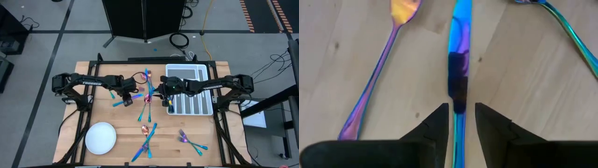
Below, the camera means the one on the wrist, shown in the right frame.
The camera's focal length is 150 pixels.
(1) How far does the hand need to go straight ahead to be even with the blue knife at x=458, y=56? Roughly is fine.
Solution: The blue knife at x=458, y=56 is 6 centimetres ahead.
